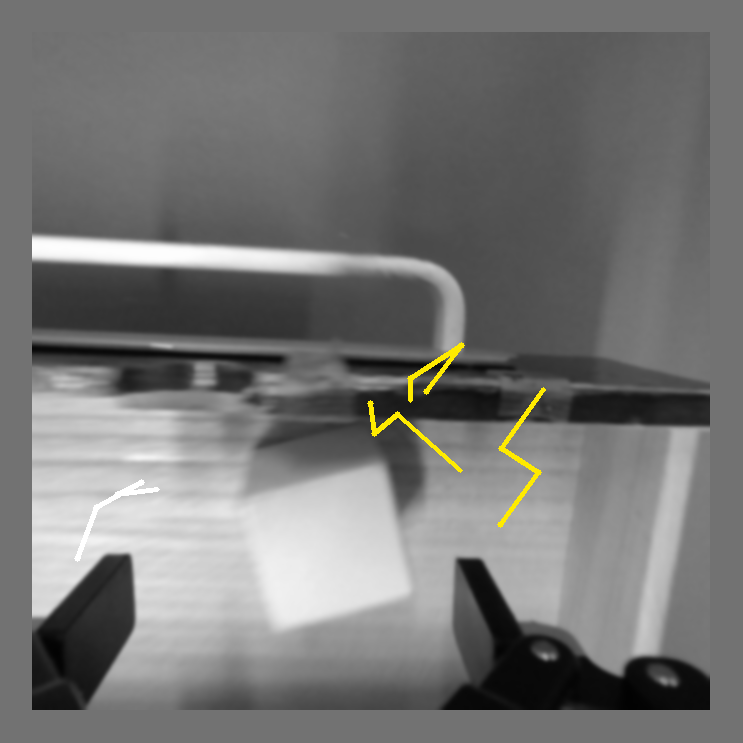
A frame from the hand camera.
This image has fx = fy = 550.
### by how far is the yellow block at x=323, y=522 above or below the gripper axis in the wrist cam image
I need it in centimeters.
0.5 up

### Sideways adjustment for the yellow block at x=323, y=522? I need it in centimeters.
0.7 to the right

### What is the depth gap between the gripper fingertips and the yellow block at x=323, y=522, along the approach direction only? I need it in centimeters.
2.6

